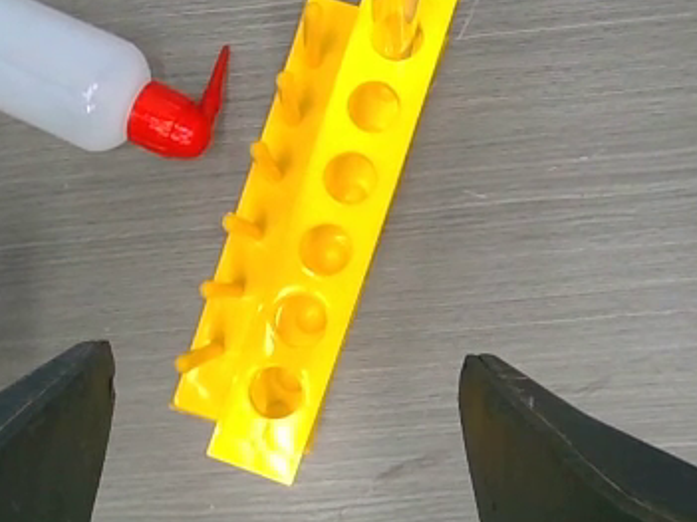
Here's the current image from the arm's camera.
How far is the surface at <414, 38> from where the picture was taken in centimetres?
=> 32.2 centimeters
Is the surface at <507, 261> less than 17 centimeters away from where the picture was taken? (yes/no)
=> No
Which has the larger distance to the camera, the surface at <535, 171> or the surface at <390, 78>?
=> The surface at <535, 171>
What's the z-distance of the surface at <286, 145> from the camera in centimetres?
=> 40.4 centimeters
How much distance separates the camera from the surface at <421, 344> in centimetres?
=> 41.4 centimeters
